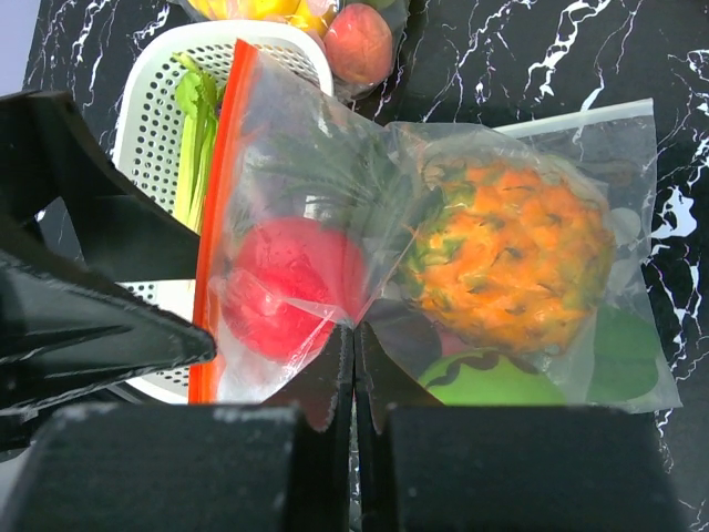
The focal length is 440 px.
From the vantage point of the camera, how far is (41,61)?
0.62 metres

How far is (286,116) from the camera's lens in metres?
0.21

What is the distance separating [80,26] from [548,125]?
24.82 inches

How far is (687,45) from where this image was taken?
33.6cm

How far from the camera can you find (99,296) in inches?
6.33

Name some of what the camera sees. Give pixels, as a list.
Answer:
- zip strip [221, 211]

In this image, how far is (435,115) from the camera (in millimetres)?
409

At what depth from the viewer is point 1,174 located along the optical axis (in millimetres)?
177

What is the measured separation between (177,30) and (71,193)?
280 mm

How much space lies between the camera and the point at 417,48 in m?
0.42

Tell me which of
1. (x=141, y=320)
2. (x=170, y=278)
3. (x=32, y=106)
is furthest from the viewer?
(x=170, y=278)

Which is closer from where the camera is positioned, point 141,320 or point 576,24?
point 141,320

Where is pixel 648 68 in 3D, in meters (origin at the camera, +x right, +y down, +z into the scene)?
(0.233, -0.163, 0.345)

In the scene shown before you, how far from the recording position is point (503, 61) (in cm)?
38.7

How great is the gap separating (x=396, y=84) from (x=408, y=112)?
0.03 m

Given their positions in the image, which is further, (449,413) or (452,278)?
(452,278)

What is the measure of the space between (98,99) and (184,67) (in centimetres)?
21.7

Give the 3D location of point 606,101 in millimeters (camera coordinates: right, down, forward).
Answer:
(205, -140, 356)
